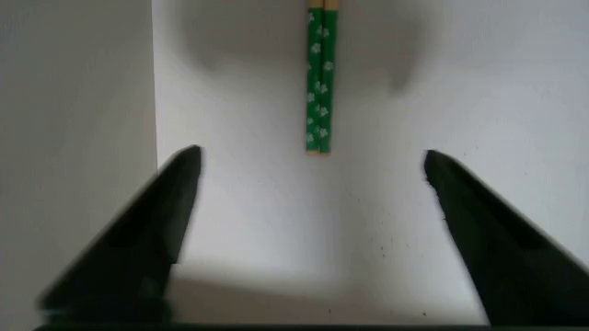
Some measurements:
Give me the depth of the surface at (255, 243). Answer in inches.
8.5 inches
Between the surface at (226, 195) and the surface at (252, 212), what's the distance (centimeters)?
2.1 centimeters
